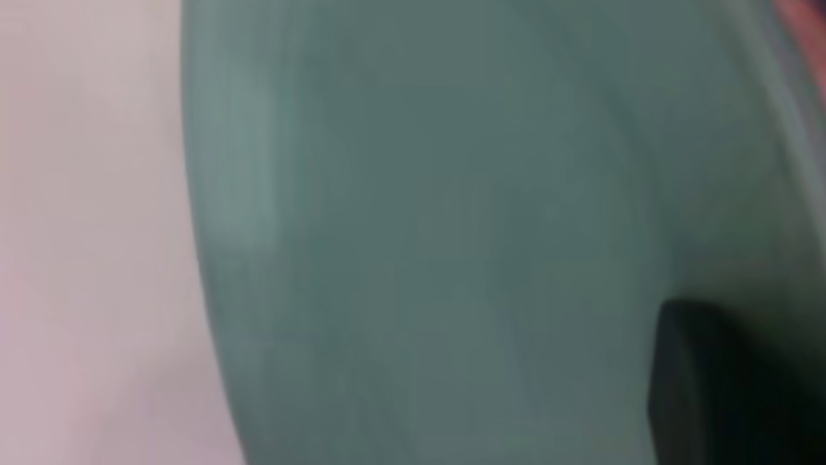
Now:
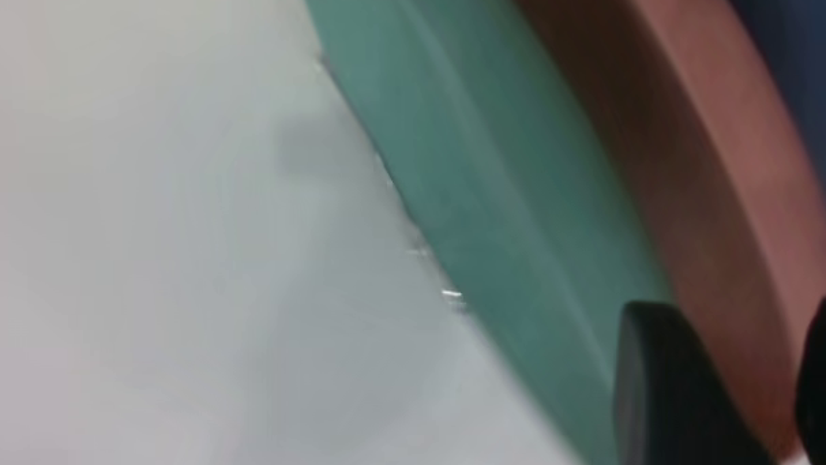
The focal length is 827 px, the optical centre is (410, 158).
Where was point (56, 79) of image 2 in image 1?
[112, 32]
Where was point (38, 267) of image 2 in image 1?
[45, 212]
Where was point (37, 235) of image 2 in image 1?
[53, 179]
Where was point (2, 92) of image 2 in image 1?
[57, 32]
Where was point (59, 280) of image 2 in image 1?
[62, 229]
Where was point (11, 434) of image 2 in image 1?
out of view
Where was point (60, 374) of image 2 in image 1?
[37, 326]
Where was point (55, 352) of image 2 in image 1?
[38, 303]
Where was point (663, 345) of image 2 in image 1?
on the gripper
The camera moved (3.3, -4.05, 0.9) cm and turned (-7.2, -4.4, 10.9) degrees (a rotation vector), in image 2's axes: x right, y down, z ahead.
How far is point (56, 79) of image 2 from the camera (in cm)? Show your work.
In image 1: (112, 32)
Lens distortion: small
Corrected for the turn = (112, 32) rotated by (7.2, 4.4, -10.9) degrees = (148, -18)
Disparity in y = -18 - 79 = -97 px
Pixels from centre = -18 - 158 = -176 px
Depth = (focal length · move down - pixels from centre · move ahead) / disparity = (827 · (-4.05) - (-176) · 0.9) / (-97) = (-3349.35 - (-158.4)) / (-97) = -3190.95 / (-97) = 32.9 cm
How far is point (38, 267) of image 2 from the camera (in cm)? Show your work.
In image 1: (45, 212)
Lens distortion: small
Corrected for the turn = (45, 212) rotated by (7.2, 4.4, -10.9) degrees = (126, 168)
Disparity in y = 168 - 267 = -99 px
Pixels from centre = 168 - 158 = 10 px
Depth = (focal length · move down - pixels from centre · move ahead) / disparity = (827 · (-4.05) - 10 · 0.9) / (-99) = (-3349.35 - 9) / (-99) = -3358.35 / (-99) = 33.9 cm
